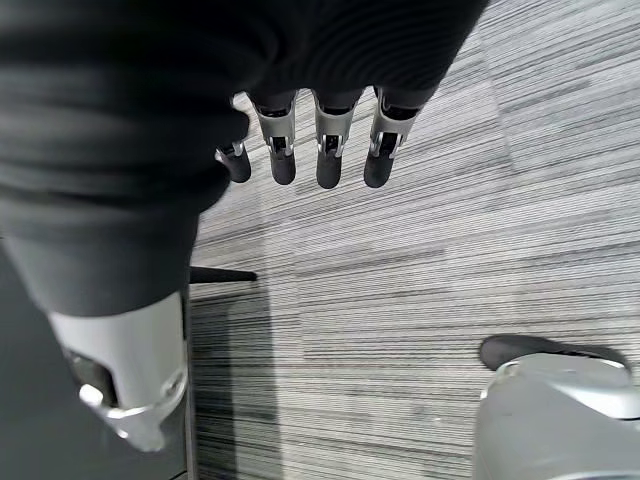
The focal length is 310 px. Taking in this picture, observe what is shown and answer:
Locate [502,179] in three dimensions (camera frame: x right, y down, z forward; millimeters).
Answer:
(329, -126, 529)

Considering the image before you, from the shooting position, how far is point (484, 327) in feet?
1.72

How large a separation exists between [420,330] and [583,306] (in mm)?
235

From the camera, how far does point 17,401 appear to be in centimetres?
35.4

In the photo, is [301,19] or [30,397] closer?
[301,19]

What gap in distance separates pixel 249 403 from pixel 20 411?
488 millimetres

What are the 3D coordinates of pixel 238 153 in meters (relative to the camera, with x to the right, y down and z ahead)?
(-0.029, -0.045, 0.141)

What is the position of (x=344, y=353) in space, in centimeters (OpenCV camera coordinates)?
(8.2, 20.1, 65.0)

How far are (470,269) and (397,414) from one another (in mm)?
296

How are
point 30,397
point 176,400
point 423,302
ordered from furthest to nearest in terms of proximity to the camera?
point 423,302 → point 30,397 → point 176,400

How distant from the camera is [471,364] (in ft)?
1.73

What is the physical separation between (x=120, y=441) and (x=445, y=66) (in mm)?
550

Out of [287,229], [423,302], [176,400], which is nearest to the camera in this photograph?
[176,400]

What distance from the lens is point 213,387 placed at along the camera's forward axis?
833mm

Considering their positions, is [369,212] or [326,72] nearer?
[326,72]

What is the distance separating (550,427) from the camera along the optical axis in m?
0.23

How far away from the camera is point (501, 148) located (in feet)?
1.75

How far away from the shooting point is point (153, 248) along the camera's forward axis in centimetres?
6.3

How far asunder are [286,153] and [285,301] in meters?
0.59

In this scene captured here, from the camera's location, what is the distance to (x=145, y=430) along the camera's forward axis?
81 mm

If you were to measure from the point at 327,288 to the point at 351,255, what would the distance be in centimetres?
9.0

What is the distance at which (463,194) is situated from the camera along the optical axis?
1.828ft

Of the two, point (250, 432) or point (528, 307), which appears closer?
point (528, 307)
